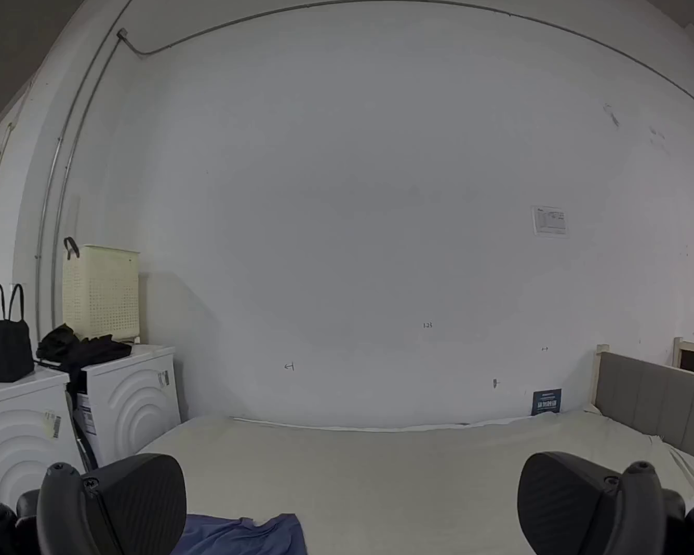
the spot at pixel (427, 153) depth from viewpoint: 1.37 m.
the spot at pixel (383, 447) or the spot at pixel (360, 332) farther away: The spot at pixel (360, 332).
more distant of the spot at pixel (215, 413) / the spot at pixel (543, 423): The spot at pixel (215, 413).
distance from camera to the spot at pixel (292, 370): 1.34 m.
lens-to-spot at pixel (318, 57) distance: 1.49 m.
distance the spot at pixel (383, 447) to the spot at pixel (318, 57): 2.08 m.
